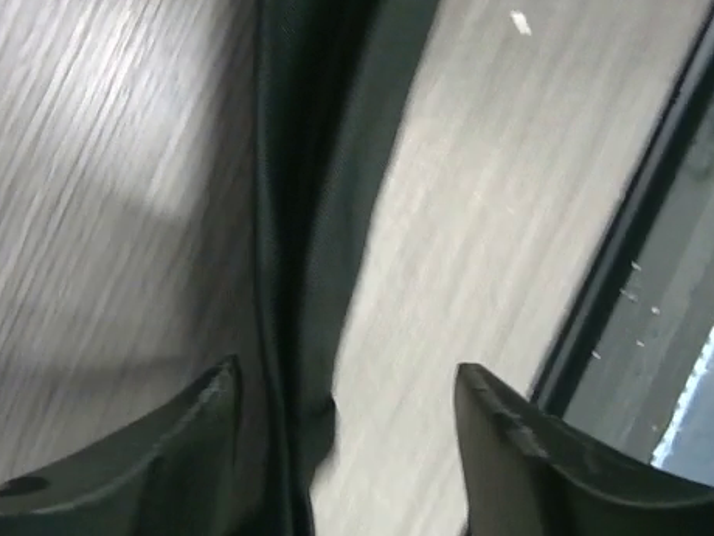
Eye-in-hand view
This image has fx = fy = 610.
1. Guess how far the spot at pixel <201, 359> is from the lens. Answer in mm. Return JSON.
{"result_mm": 160}
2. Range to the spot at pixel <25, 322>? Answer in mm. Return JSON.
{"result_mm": 132}
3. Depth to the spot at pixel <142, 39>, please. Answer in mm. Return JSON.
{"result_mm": 132}
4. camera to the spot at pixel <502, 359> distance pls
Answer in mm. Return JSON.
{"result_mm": 241}
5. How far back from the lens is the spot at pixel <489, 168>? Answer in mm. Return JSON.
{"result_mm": 208}
